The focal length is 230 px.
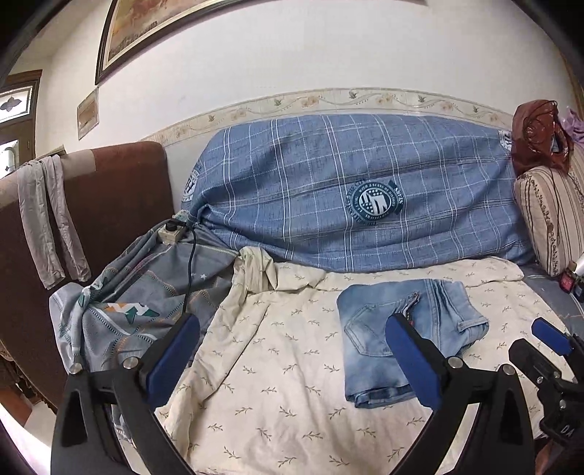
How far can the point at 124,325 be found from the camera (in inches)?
11.07

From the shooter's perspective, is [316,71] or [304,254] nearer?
[304,254]

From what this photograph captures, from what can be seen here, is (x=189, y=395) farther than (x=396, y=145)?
No

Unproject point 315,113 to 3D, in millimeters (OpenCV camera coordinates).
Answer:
(95, -541, 760)

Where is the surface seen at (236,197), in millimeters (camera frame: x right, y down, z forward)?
(-160, -158, 626)

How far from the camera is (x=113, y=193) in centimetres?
60.6

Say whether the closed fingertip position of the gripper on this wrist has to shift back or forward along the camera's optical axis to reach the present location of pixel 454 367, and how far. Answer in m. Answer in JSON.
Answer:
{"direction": "back", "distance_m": 0.072}

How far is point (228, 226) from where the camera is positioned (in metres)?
0.599

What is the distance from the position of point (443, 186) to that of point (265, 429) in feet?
2.295

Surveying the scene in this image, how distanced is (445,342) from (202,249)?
57.1 centimetres

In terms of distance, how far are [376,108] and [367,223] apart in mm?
537

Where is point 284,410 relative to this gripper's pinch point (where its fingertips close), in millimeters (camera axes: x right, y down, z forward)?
(-9, 190, 129)

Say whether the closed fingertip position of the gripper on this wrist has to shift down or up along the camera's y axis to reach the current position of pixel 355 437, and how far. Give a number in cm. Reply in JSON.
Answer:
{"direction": "down", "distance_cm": 20.3}

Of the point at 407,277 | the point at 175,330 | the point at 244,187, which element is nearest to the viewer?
the point at 175,330

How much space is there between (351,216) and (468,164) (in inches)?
17.11

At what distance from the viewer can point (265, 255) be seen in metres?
0.534

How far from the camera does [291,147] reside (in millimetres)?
586

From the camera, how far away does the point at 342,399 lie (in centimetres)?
26.3

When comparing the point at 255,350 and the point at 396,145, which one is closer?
the point at 255,350

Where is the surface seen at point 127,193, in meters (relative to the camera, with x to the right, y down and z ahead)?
(-0.636, -0.223, 0.677)

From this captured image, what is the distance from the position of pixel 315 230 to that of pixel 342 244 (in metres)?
0.085

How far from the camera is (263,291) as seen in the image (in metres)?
0.519

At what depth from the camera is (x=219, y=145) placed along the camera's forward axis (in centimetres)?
63.4

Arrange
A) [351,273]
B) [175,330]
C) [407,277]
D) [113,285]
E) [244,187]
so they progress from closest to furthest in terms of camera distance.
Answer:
[175,330] → [113,285] → [407,277] → [351,273] → [244,187]

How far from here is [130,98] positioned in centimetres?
78.6

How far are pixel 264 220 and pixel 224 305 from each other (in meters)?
0.247

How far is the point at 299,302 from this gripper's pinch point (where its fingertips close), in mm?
365
